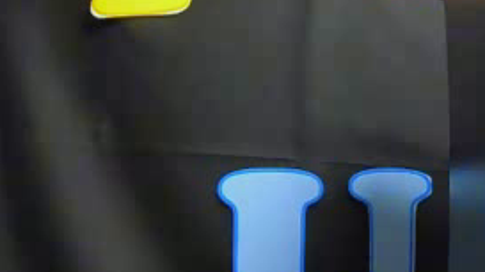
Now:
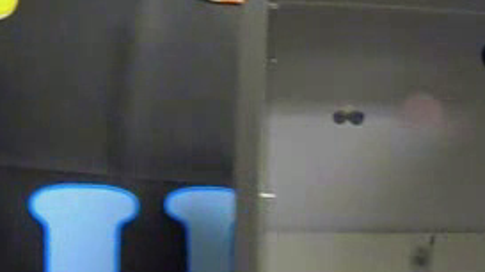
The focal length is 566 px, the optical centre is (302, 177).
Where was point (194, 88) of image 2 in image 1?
[370, 75]
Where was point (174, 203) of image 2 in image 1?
[358, 185]
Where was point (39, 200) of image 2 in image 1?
[227, 184]
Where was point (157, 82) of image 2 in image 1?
[337, 72]
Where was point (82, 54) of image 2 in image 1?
[262, 46]
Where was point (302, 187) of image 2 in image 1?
out of view
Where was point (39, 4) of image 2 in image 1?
out of view
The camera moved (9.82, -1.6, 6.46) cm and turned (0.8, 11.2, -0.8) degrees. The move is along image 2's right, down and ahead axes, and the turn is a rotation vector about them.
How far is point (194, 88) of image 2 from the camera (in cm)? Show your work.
Same point in image 1: (370, 75)
Lens distortion: too large to triangulate
Depth by eye ≈ 80.4 cm
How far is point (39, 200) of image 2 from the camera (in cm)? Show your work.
Same point in image 1: (227, 184)
Lens distortion: too large to triangulate
Depth by eye ≈ 74.1 cm
